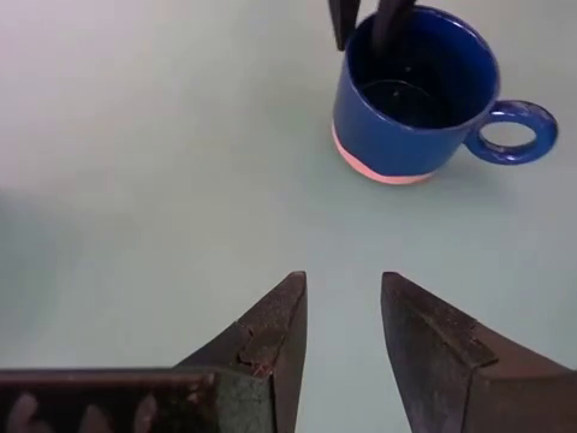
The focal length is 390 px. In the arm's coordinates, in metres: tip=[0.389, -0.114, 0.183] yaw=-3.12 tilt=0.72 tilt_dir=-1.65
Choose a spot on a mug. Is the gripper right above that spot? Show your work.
Mug: at (415, 102)
Where the gripper would land: (302, 340)
Gap right in the picture ≈ 0.089 m
Gap up in the picture ≈ 0.185 m
Picture right, in the arm's axes = (cos(yaw), sin(yaw)) = (cos(-3.12), sin(-3.12)) = (-1.000, -0.022)
Picture up, in the arm's axes = (-sin(yaw), cos(yaw)) = (0.022, -1.000)
Move = gap right × picture right + gap up × picture up = 0.089 × (-1.000, -0.022) + 0.185 × (0.022, -1.000) = (-0.085, -0.187) m
Target = tip + move = (0.389, -0.114) + (-0.085, -0.187) = (0.304, -0.301) m
Distance to move = √((-0.085)² + (-0.187)²) = 0.205 m
Lined up (within 0.02 m)? 0.205 ≥ 0.02, so no
